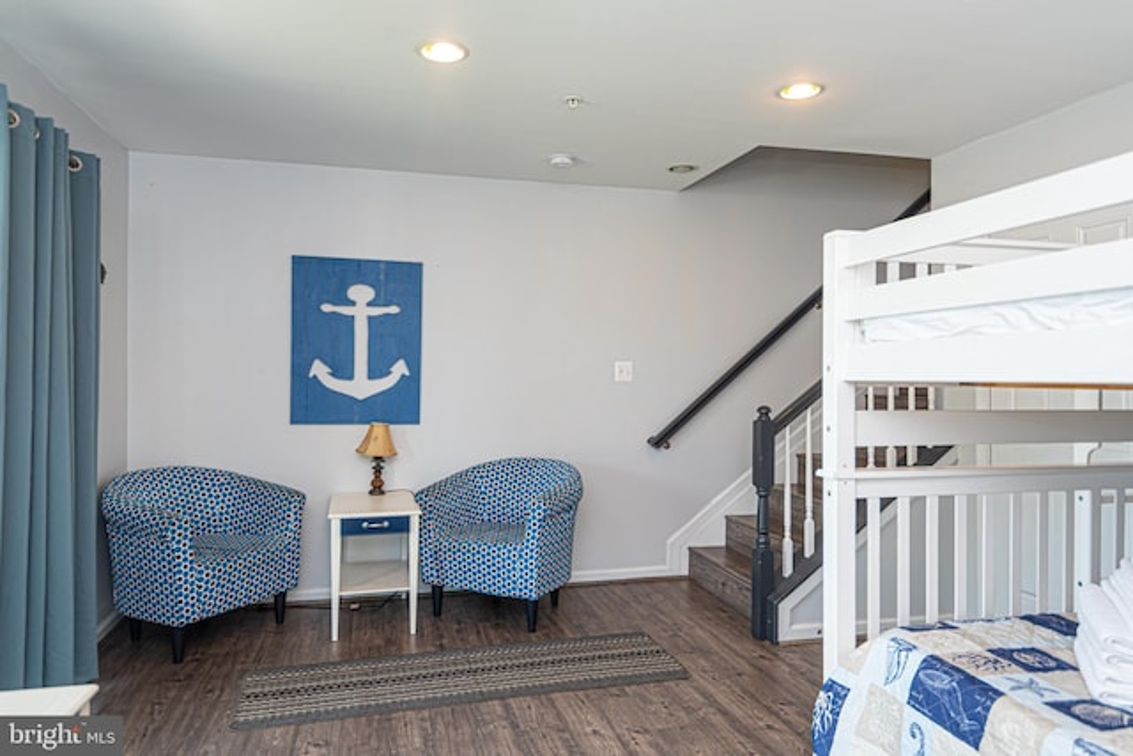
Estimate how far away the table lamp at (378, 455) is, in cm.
378.1
